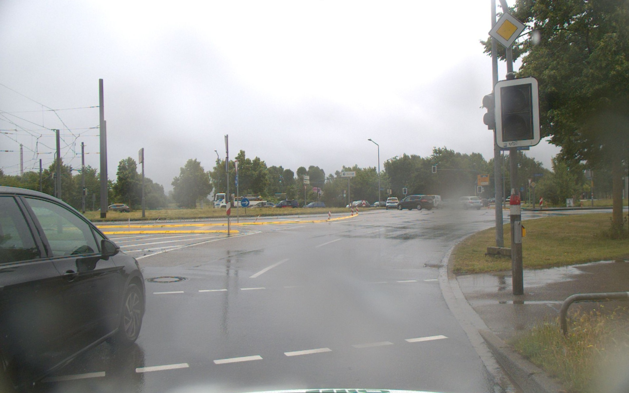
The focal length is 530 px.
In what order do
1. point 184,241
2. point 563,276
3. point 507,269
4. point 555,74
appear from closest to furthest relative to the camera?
1. point 563,276
2. point 507,269
3. point 555,74
4. point 184,241

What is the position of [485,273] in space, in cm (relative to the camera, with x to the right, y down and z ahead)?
(327, 151, 1048)

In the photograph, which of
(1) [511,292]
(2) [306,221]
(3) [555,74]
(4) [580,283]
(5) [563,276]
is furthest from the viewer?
(2) [306,221]

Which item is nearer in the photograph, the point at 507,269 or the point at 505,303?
the point at 505,303

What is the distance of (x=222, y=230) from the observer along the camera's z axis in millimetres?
21605

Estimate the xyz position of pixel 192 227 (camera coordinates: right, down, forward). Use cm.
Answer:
(-600, 155, 2500)

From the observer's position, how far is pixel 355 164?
45.3 m

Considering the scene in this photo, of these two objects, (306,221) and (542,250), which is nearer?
(542,250)

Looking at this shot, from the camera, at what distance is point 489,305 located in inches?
301

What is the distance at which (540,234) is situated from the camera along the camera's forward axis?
18721mm

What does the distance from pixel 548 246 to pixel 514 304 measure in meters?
8.05

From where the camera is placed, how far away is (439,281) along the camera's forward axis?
9.86 metres

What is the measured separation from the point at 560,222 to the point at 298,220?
1383 centimetres

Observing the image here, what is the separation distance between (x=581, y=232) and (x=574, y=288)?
12.8 meters

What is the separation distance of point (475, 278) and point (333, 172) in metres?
35.5

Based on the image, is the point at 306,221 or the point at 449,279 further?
the point at 306,221

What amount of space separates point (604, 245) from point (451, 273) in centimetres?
706

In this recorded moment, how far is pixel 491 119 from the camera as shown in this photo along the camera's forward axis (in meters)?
8.41

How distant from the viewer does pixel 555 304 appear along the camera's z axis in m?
7.40

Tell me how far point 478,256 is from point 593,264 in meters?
2.44

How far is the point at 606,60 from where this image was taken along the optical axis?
14.3m

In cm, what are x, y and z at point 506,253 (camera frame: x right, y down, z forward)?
(421, 131, 1194)

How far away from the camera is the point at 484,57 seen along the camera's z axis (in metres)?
8.36
